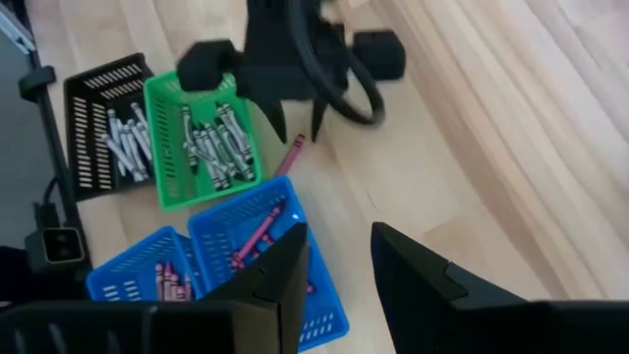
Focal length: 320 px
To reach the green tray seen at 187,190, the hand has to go left.
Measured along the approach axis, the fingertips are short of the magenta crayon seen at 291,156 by 24.9 centimeters.
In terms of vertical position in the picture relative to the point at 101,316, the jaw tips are further up.
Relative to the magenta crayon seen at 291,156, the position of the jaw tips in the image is lower.
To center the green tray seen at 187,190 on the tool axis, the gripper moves 15.4 centimeters to the left and 8.5 centimeters down.
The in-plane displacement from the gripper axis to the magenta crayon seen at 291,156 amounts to 3.4 centimeters to the left and 4.7 centimeters down.
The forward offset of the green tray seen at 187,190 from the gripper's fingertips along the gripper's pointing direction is 24.1 centimeters.
